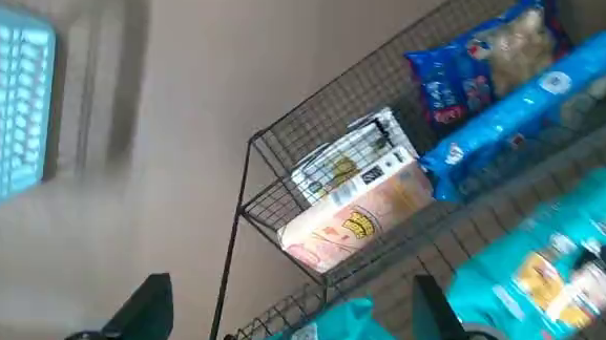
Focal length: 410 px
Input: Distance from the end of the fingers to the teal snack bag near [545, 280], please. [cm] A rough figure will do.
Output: 13 centimetres.
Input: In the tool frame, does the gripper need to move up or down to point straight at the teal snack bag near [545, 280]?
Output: Down.
